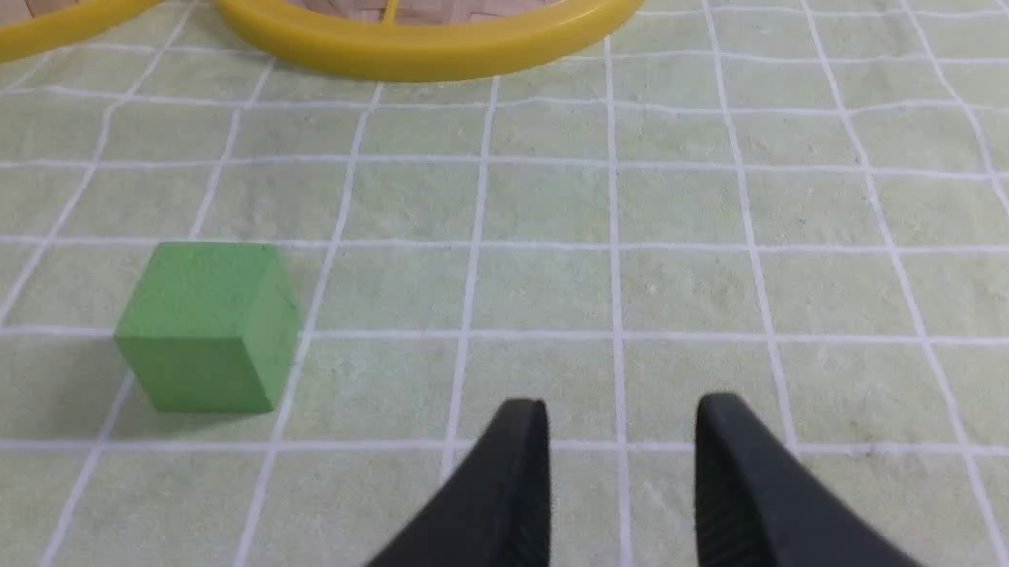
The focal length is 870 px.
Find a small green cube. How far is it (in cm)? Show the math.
Location: (208, 326)
Endpoints: (118, 326), (297, 329)
Size in the image = sqrt((297 - 118)^2 + (329 - 326)^2) = 179 px
Physical size ≈ 5.0 cm
Depth = focal length * physical size / size in the image = 870 * 5.0 / 179 = 24.3 cm
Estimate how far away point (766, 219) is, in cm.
31.3
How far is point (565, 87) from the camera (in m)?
0.370
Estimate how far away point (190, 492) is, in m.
0.235
